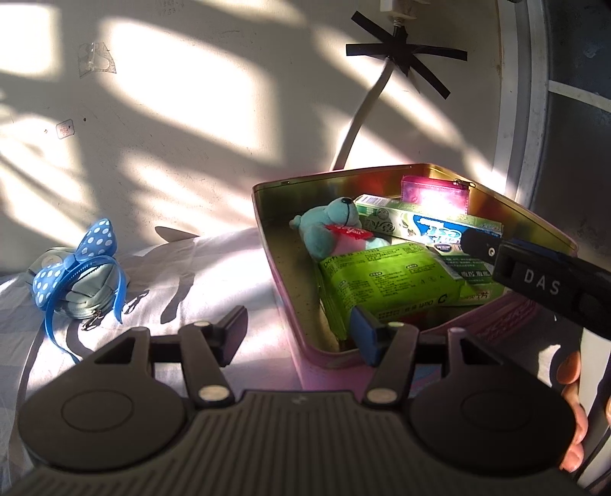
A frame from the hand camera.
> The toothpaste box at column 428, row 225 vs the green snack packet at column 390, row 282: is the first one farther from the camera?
Yep.
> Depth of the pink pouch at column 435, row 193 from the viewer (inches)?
13.5 inches.
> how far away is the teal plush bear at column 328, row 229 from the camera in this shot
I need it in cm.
27.9 centimetres.
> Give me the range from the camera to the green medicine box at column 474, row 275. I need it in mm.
234 millimetres.
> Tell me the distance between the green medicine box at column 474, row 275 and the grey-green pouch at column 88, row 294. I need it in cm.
41.5 centimetres.
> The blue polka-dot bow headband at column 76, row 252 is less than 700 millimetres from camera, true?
Yep.
